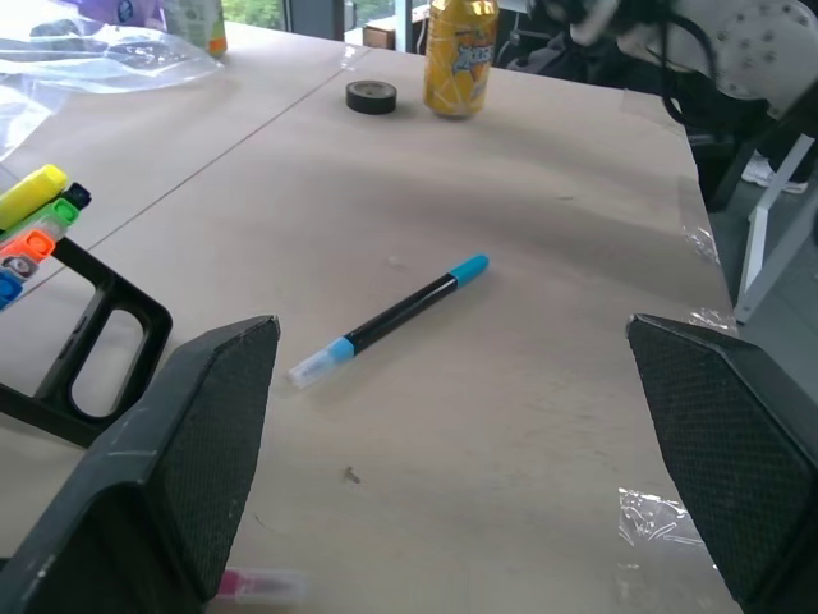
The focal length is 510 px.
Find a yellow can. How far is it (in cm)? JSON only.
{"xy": [459, 58], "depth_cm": 46.7}
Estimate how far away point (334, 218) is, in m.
0.341
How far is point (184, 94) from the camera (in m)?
0.490
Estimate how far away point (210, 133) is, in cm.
42.9
